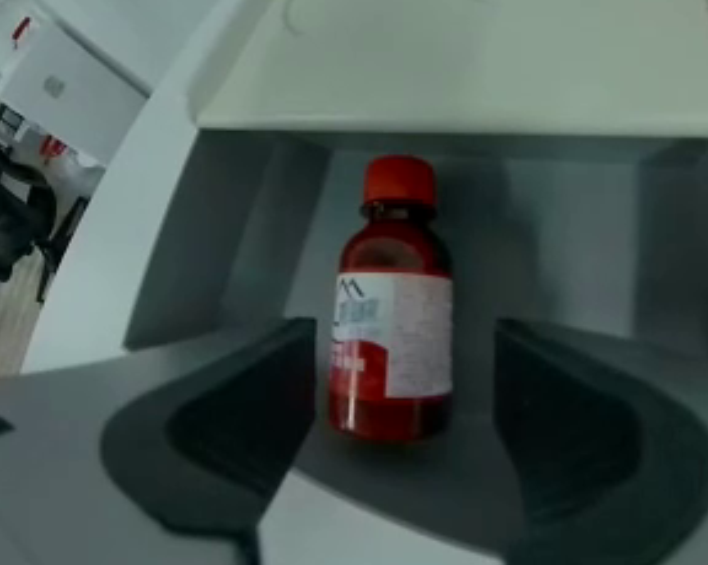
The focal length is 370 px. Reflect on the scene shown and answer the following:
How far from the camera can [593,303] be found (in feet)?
0.430

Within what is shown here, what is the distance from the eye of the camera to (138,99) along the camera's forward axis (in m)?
1.072

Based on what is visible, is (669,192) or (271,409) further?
(669,192)

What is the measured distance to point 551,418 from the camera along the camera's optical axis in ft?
0.270

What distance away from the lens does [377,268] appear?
0.434 feet

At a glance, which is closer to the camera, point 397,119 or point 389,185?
point 397,119

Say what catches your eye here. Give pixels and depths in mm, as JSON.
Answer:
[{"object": "small red bottle", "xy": [392, 330], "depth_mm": 128}, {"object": "open box", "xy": [699, 232], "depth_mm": 109}]

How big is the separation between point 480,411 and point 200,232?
0.162 meters

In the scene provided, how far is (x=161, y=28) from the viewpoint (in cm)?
62.3

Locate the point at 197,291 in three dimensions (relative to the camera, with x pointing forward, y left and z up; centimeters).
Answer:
(21.2, 8.7, -0.8)

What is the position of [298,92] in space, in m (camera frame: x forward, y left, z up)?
(0.143, 0.026, 0.079)

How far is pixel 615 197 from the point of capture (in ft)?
0.421

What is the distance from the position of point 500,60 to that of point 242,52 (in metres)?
0.142

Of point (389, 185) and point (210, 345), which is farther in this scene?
point (389, 185)

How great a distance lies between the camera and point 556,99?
0.294 ft

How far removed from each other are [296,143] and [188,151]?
6.6cm

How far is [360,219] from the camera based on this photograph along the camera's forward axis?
0.189 metres

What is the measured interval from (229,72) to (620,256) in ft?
0.675
